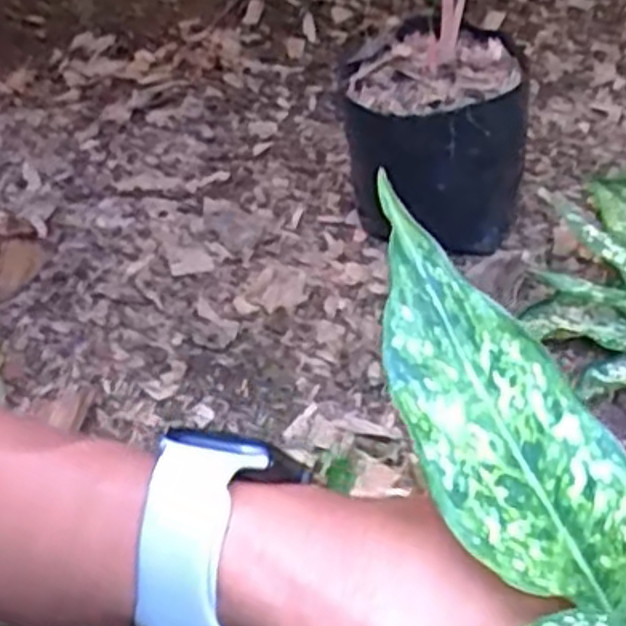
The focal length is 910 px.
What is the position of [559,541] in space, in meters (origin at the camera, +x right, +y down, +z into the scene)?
(0.067, 0.062, 0.248)

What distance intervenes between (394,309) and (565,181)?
1.466ft

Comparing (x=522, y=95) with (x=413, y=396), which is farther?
(x=522, y=95)

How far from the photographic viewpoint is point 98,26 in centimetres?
93.2

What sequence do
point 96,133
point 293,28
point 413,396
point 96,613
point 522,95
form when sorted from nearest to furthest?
point 413,396, point 96,613, point 522,95, point 96,133, point 293,28

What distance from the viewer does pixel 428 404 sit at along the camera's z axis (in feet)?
0.810

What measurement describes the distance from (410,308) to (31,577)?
0.438 ft

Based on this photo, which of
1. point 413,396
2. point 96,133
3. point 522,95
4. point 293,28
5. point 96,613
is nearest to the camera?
point 413,396

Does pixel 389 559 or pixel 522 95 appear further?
pixel 522 95

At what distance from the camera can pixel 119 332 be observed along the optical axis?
1.921 feet

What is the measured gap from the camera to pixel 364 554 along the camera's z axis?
25.9 cm

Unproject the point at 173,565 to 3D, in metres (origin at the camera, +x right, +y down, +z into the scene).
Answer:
(-0.038, 0.069, 0.259)

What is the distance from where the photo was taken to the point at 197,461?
270 mm

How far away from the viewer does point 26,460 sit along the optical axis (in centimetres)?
28.4

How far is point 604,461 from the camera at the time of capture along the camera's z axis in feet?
0.822

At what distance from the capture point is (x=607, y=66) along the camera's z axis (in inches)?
29.47

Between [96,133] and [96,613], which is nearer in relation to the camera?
[96,613]

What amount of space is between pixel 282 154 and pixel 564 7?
323mm

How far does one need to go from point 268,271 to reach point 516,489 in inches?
15.31

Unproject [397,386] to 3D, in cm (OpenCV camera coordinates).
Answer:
(2.3, 2.0, 24.9)

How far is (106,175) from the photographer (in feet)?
2.420

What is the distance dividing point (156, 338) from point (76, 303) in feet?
0.243

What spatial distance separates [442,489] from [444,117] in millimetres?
336
